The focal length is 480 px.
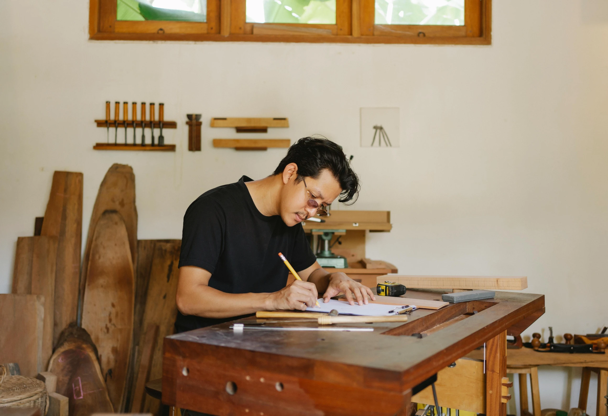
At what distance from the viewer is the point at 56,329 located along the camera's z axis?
10.4 ft

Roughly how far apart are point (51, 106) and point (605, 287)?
4163 mm

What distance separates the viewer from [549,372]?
3.42 meters

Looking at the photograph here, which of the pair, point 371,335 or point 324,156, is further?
point 324,156

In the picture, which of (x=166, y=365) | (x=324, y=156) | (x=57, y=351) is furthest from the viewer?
(x=57, y=351)

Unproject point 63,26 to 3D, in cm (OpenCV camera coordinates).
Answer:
(-175, -132, 350)

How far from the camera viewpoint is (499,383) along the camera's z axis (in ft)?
5.58

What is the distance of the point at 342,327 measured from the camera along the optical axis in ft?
4.24

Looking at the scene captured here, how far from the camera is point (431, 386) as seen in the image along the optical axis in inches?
69.8

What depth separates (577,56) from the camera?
11.5 feet

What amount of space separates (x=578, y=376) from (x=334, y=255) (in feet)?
6.48

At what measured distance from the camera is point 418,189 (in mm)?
3490

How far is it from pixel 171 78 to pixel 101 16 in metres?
0.71

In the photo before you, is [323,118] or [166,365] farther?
[323,118]

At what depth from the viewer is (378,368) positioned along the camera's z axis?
896 mm

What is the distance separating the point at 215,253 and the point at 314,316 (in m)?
0.44

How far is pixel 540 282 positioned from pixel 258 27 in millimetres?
2742

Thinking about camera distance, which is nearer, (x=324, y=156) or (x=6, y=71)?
(x=324, y=156)

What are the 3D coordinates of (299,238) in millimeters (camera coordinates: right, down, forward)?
(-19, 134, 2133)

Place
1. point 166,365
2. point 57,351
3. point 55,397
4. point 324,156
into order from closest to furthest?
point 166,365 → point 324,156 → point 55,397 → point 57,351

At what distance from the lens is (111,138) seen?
3.46m

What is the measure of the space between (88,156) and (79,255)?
710 mm

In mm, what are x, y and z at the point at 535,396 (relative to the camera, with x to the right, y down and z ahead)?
(1486, 1209, 3092)
